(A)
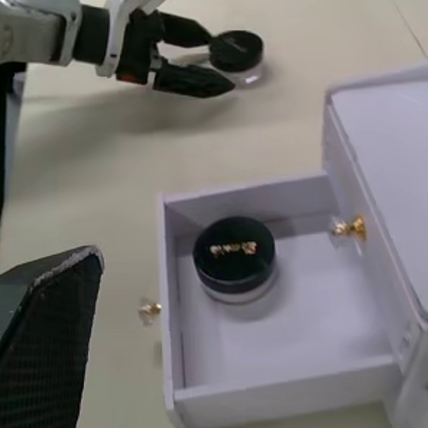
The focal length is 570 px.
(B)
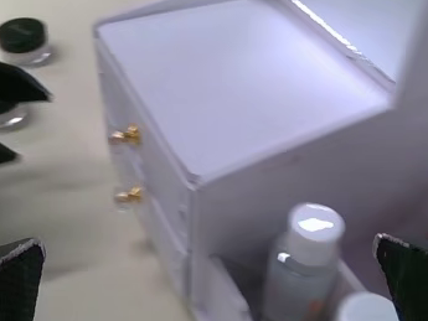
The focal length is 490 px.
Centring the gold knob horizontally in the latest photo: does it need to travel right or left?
right
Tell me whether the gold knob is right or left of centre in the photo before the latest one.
right
